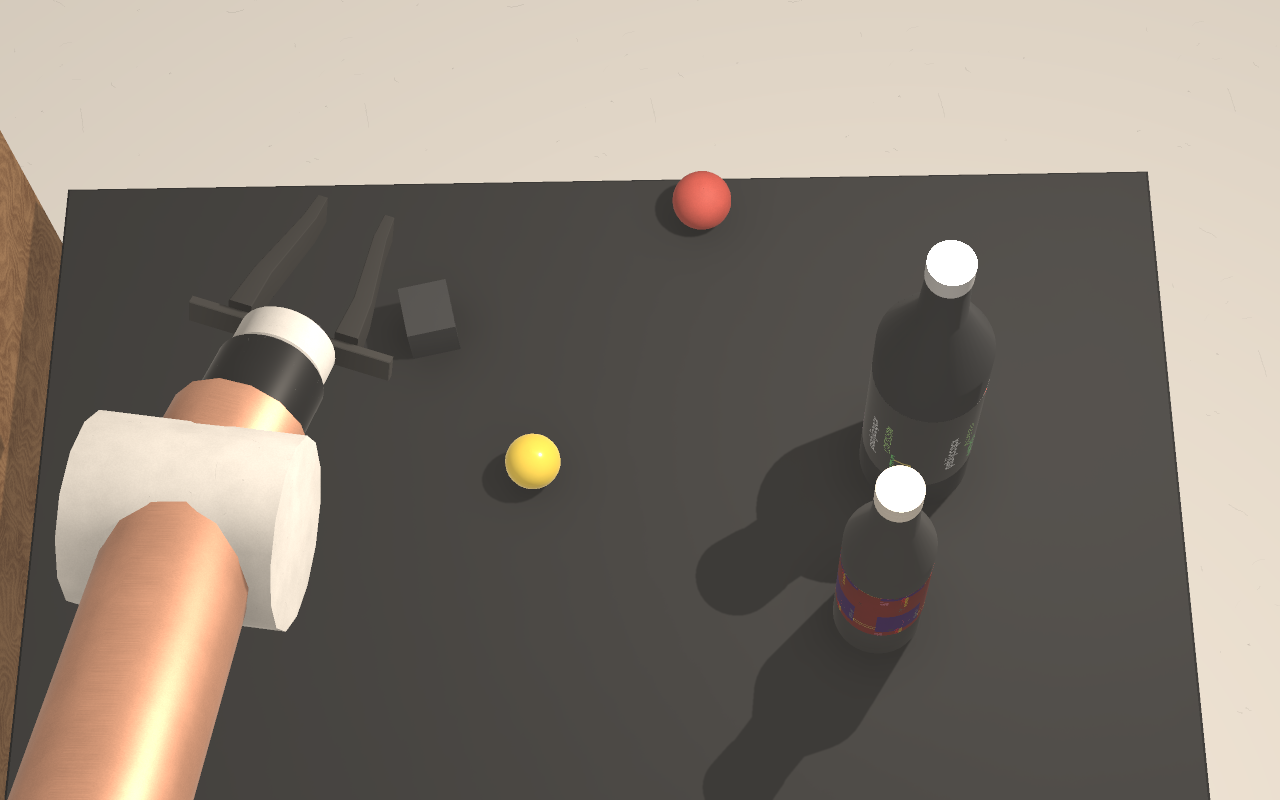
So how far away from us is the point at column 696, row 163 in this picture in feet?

9.2

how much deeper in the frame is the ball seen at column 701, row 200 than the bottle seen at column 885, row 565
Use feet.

0.8

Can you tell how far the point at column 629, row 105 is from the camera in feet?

9.3

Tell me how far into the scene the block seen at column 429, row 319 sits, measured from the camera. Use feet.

5.5

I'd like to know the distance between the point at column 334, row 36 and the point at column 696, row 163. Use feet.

1.6

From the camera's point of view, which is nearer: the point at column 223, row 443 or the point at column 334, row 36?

point at column 223, row 443

